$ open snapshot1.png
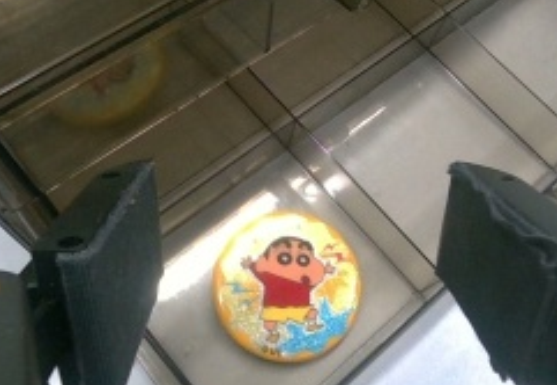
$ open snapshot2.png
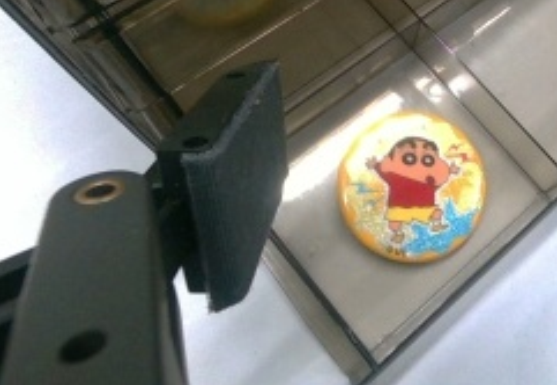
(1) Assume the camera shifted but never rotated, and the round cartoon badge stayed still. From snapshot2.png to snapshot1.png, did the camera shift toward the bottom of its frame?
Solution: no
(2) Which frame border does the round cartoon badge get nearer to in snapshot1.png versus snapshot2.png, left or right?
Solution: left
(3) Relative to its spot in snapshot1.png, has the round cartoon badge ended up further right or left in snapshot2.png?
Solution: right
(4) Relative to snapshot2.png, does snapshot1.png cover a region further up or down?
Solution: up
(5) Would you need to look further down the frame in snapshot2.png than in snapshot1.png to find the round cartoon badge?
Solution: no
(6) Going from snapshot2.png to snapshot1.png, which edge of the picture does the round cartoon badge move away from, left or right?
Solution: right
